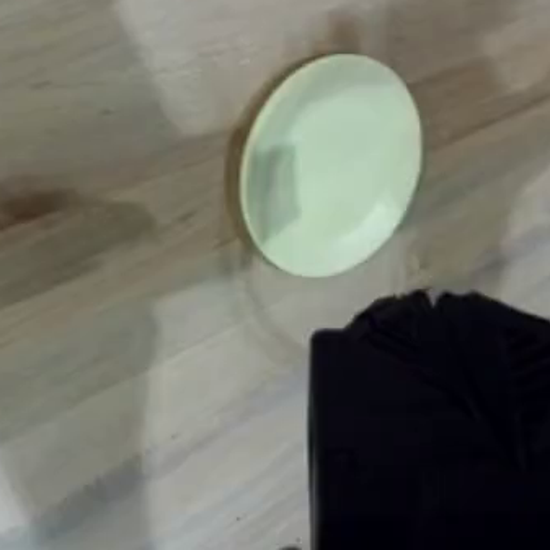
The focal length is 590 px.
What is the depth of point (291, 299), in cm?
32.7
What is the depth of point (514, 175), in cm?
40.4
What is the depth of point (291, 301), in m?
0.327
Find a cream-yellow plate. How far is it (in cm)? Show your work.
Pixel: (332, 150)
Edges: (279, 267), (381, 64)
Span in the image = sqrt((381 - 279)**2 + (267 - 64)**2) = 227 px
Real span ~ 11.6 cm
Depth = focal length * real span / span in the image = 590 * 11.6 / 227 = 30.1 cm
